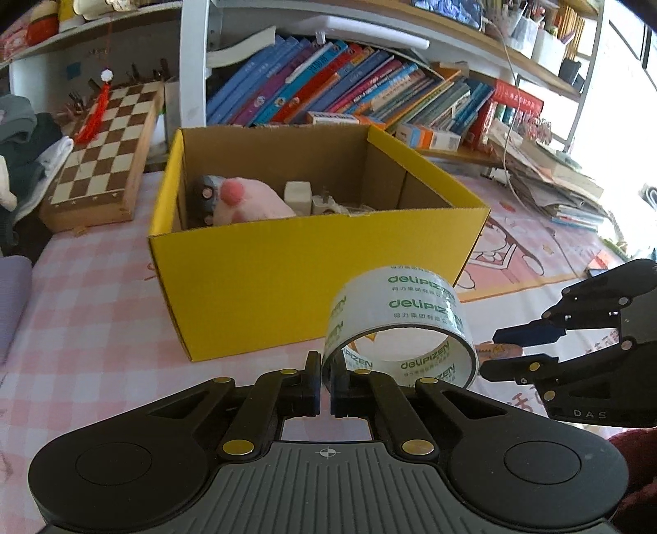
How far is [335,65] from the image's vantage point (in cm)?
47.9

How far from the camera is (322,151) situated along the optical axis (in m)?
0.355

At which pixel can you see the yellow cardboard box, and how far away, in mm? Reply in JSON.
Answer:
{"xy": [311, 263], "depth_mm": 186}

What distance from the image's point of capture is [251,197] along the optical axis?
0.258 metres

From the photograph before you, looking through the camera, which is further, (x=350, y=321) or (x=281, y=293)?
(x=281, y=293)

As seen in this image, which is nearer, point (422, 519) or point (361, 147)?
point (422, 519)

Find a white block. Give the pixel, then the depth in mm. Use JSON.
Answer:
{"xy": [299, 196], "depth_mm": 340}

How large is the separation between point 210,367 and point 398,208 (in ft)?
0.843

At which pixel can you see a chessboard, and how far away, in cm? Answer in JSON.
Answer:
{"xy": [107, 151], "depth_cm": 31.6}

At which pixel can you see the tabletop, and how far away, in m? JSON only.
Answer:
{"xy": [102, 321], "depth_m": 0.226}

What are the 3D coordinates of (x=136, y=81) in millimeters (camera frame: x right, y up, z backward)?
(-345, 361, -378)

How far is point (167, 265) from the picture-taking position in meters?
0.150

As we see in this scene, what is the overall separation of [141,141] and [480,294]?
49.1 centimetres

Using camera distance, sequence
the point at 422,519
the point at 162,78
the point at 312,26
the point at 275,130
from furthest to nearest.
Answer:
1. the point at 162,78
2. the point at 312,26
3. the point at 275,130
4. the point at 422,519

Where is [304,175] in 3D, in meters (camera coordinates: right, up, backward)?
(-0.032, 0.136, -0.369)

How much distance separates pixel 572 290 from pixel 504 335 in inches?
2.57

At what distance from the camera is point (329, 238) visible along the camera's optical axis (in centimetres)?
17.8

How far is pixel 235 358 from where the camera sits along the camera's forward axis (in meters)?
0.227

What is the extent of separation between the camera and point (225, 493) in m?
0.045

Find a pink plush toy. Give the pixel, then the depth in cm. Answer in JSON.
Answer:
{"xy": [246, 201], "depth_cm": 25.5}

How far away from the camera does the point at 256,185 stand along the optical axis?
0.270 m

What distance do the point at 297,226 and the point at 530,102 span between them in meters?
0.887
